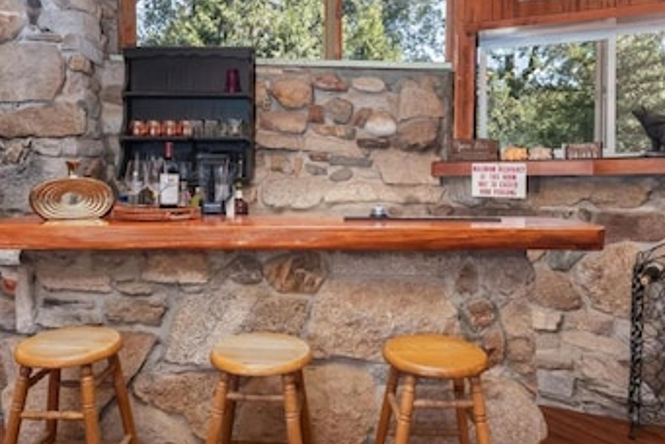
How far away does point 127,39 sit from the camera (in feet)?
9.65

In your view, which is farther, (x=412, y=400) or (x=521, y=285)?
(x=521, y=285)

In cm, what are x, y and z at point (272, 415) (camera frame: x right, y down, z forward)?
(-20, 62, 181)

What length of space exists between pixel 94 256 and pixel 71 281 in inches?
4.5

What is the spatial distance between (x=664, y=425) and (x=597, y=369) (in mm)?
341

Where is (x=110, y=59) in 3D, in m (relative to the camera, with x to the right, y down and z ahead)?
(-1.22, -0.89, 2.87)

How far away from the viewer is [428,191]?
3.00m

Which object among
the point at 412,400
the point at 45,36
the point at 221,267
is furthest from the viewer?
the point at 45,36

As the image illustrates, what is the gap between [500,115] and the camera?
3038 mm

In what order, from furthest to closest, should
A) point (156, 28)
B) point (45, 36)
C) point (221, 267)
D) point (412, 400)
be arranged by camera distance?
point (156, 28), point (45, 36), point (221, 267), point (412, 400)

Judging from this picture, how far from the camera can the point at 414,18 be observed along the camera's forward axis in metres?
3.03

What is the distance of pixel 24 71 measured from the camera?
8.25ft

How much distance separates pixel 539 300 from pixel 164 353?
1933 millimetres

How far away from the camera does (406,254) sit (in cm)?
180

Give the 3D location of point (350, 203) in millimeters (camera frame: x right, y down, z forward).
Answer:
(87, -109, 2983)

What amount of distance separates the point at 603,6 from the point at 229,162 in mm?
2011

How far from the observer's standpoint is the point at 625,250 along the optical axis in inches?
106

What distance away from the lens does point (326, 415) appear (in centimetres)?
181

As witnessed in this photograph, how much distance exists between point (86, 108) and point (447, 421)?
7.00 ft

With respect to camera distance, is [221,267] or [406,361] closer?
[406,361]

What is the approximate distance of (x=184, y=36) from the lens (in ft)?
9.86

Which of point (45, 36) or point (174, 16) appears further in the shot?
point (174, 16)

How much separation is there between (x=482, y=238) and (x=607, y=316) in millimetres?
1495
